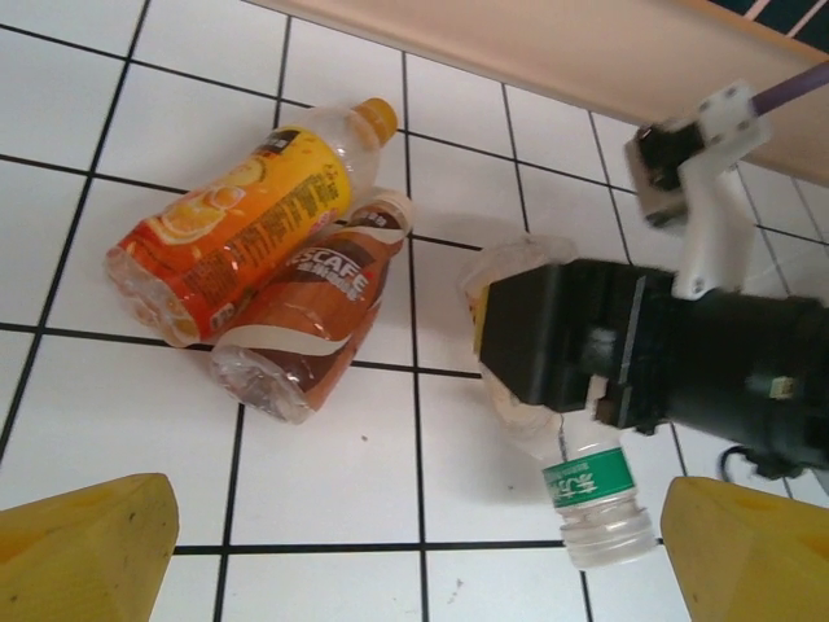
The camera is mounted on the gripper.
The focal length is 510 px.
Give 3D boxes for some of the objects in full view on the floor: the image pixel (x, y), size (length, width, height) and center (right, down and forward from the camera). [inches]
1. brown coffee bottle: [284, 355], [6.2, 2.1, 2.5], [-1.7, -0.6, 11.3] in
2. orange juice bottle: [187, 270], [7.9, 2.2, 2.4], [-2.9, -2.4, 11.7] in

